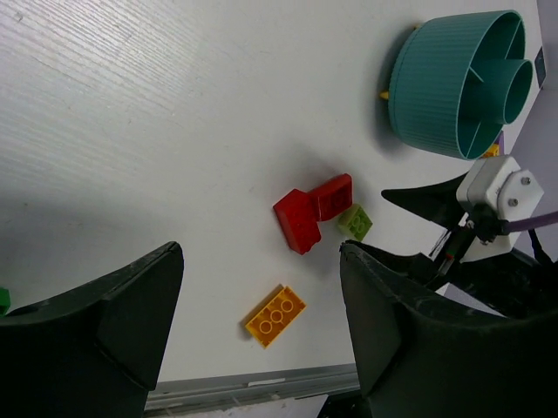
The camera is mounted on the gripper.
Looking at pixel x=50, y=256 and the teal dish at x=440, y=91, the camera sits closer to pixel x=50, y=256.
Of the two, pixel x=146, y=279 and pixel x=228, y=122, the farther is pixel x=228, y=122.
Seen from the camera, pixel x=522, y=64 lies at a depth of 323 mm.
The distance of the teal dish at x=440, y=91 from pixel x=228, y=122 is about 208 mm.
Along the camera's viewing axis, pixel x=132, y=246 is 261 mm out.
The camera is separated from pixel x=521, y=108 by 363 mm.
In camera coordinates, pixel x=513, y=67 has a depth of 323 mm.
